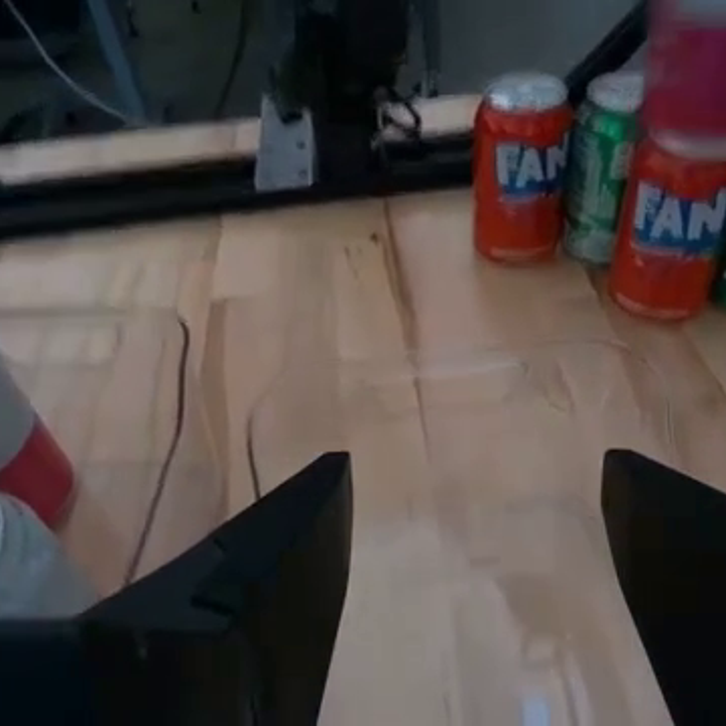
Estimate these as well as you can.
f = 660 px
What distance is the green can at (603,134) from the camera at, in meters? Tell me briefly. Approximately 0.41 meters.
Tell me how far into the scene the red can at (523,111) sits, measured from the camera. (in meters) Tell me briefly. It's 0.41 meters away.
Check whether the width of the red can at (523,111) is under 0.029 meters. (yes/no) no
